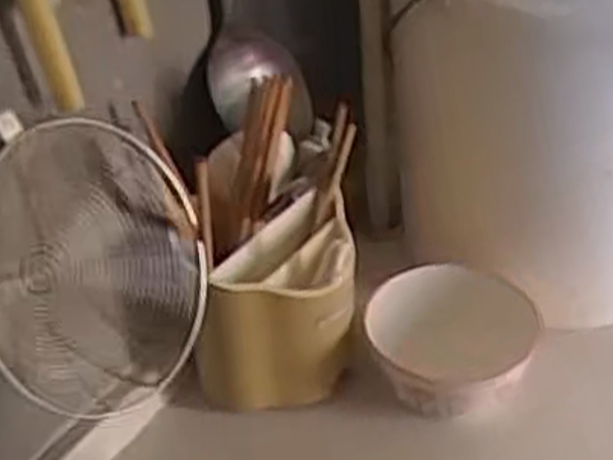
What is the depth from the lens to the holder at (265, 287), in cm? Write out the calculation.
Edge pixels: (309, 190), (309, 405)
True size across the line of sight ≈ 14.7 cm
Size in pixels = 405 - 190 = 215 px
Focal length ≈ 1060 px
Distance from the camera = focal length * true size / size in pixels = 1060 * 14.7 / 215 = 72.5 cm
